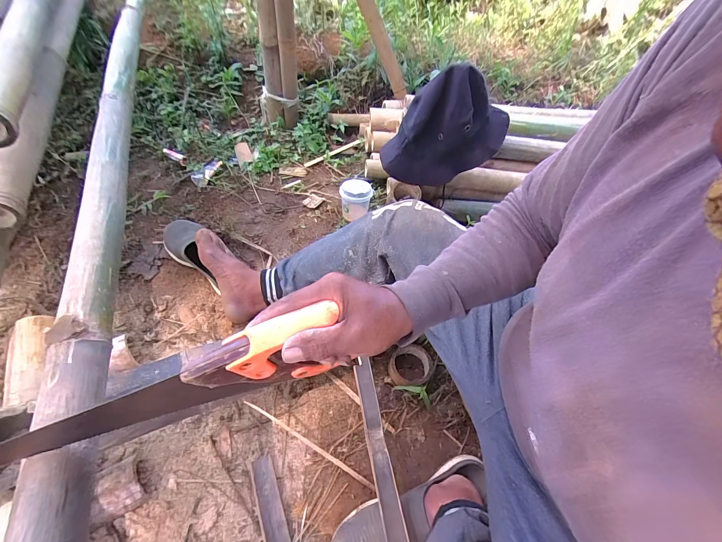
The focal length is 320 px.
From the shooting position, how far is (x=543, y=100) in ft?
4.359

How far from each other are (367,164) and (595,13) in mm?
1591

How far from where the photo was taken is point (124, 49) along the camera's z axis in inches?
30.95

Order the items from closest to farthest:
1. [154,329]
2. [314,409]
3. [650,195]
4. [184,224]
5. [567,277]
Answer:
[650,195]
[567,277]
[314,409]
[154,329]
[184,224]

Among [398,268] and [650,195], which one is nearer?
[650,195]

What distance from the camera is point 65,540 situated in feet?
0.901

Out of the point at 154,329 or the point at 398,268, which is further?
the point at 154,329

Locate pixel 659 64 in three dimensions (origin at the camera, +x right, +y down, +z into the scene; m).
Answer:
(0.182, -0.126, 0.196)

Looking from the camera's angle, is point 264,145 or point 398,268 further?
point 264,145

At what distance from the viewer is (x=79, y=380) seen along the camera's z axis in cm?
34.5

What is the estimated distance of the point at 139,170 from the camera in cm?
102.1

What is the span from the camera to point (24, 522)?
0.888 ft

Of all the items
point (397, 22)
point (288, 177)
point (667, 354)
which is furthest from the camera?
point (397, 22)

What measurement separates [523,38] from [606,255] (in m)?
1.862

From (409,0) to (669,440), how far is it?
6.556 feet

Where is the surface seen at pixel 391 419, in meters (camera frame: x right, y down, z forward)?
(0.058, 0.276, 0.599)

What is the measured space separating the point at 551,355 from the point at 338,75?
4.183 feet

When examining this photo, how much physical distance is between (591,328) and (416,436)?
1.528 feet

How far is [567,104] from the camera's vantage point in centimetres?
132.4

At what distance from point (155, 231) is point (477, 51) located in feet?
4.604

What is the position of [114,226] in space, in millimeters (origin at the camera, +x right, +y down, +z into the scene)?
(-369, -66, 481)

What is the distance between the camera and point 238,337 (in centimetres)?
27.9

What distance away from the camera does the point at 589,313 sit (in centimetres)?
20.9
